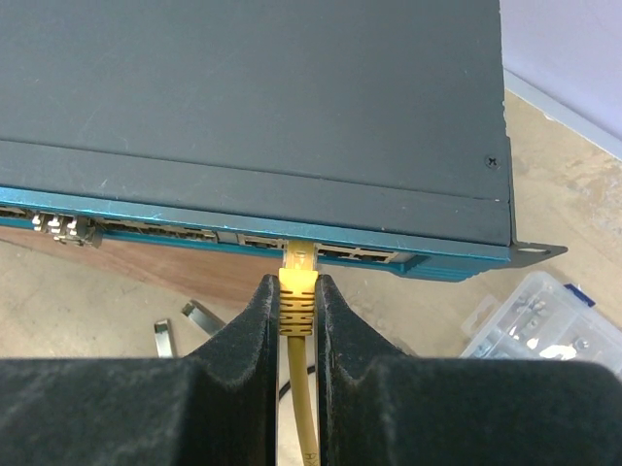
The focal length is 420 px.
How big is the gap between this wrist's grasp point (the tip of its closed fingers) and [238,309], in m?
0.274

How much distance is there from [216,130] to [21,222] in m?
0.088

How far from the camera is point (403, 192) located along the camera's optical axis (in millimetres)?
144

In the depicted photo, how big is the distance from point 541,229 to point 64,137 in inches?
17.03

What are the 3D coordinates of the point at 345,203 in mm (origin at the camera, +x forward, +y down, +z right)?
(140, -10, 11)

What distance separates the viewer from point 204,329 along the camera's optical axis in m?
0.408

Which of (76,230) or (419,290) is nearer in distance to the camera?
(76,230)

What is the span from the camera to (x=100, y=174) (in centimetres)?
13.4

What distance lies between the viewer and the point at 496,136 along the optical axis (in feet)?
0.503

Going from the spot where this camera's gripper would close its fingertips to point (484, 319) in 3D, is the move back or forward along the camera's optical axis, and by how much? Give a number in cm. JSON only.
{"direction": "forward", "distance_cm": 25.9}

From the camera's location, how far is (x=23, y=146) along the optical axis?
134mm

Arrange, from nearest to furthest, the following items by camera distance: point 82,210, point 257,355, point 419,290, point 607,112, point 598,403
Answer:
1. point 598,403
2. point 257,355
3. point 82,210
4. point 419,290
5. point 607,112

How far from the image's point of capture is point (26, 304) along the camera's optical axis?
427mm

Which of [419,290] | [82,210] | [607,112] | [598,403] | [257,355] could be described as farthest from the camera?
[607,112]

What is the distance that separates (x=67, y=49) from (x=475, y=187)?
0.150m

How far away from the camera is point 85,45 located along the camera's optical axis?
14.7 cm

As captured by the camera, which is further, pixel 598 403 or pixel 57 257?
pixel 57 257

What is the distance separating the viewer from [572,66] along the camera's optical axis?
1.474 ft

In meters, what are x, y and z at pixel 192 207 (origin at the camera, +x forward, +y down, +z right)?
(0.134, -0.008, -0.038)

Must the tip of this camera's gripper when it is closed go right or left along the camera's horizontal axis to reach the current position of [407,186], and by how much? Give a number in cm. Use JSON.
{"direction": "right", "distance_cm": 3.7}

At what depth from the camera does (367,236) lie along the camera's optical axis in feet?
0.455

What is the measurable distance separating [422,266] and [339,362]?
9.3cm

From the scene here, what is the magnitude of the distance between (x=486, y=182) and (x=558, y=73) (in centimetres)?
41.2

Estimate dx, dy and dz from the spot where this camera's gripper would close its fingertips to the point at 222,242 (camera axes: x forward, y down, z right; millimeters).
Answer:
(12, -25, -29)

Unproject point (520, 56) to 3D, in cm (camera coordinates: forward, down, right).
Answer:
(48.1, -20.0, 23.7)

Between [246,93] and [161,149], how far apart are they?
0.116ft
